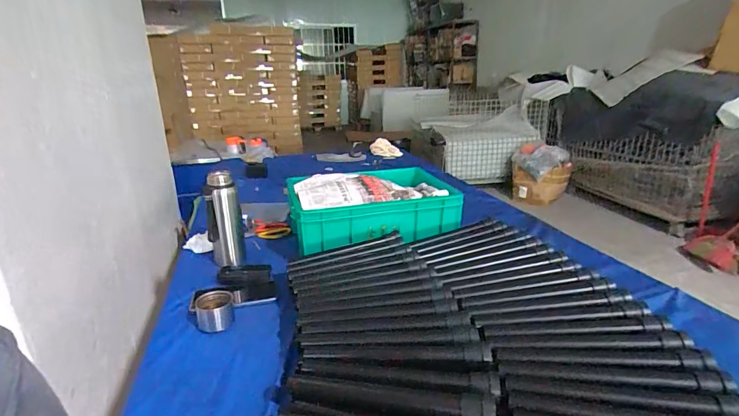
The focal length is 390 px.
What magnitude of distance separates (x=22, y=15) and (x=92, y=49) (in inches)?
6.85

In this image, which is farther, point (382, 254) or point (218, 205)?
point (218, 205)

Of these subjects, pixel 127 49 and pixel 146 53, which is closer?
pixel 127 49

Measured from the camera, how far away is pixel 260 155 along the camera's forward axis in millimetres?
1891

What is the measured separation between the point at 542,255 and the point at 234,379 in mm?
583

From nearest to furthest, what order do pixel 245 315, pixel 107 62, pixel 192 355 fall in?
1. pixel 192 355
2. pixel 245 315
3. pixel 107 62

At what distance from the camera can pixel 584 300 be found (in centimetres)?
61.3

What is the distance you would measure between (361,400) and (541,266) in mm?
432

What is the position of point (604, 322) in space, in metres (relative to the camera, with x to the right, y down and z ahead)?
(0.335, 0.164, 0.563)

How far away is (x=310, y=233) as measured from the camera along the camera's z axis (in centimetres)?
88.1

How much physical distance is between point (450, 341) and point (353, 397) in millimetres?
150

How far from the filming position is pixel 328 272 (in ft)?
2.47

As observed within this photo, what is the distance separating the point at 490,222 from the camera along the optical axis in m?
0.90

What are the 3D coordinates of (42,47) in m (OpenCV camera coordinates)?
(-0.774, -0.380, 0.931)

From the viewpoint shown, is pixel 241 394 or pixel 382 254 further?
pixel 382 254

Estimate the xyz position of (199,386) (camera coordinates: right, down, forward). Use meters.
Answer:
(-0.250, 0.262, 0.577)

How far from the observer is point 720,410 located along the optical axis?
0.41 m

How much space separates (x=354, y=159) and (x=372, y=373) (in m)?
1.44

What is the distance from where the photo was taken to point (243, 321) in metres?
0.72

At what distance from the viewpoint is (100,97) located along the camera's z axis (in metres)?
1.13

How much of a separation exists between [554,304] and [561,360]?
0.13 meters

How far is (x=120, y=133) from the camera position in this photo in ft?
4.16

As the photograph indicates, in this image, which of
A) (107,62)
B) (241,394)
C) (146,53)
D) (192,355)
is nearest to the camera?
(241,394)
